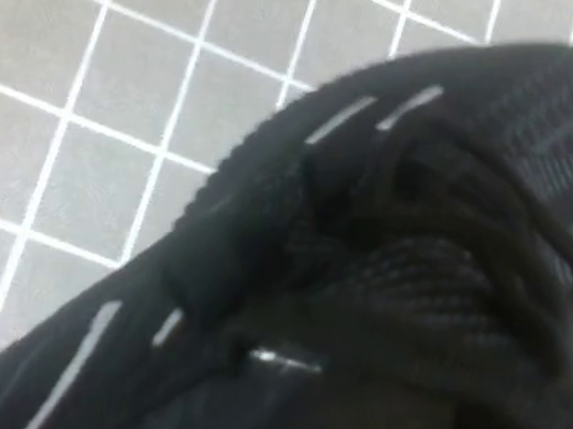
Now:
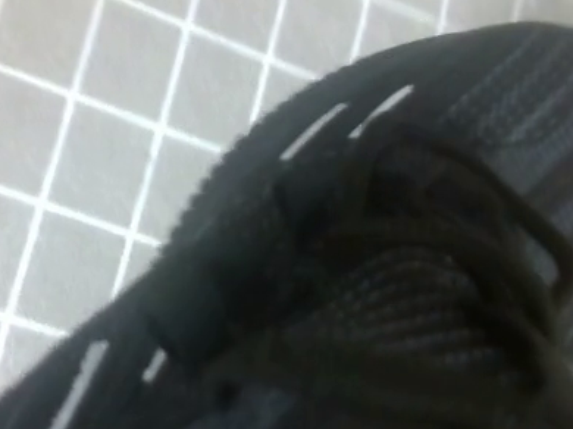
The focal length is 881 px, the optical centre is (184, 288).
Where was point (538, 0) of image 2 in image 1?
out of view
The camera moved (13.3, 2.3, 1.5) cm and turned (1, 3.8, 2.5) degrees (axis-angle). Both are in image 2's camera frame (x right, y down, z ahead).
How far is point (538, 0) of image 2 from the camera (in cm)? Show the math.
Same point in image 1: out of view, so can't triangulate
Depth ~ 46.0 cm
